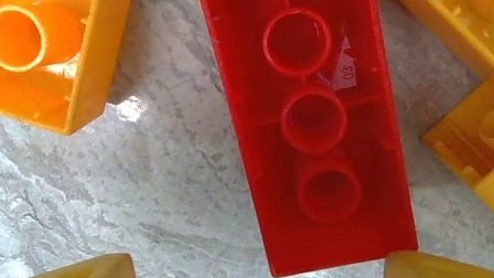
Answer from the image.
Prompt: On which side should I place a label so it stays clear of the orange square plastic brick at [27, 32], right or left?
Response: right

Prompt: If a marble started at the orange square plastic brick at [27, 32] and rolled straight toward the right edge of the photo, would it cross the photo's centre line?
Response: yes

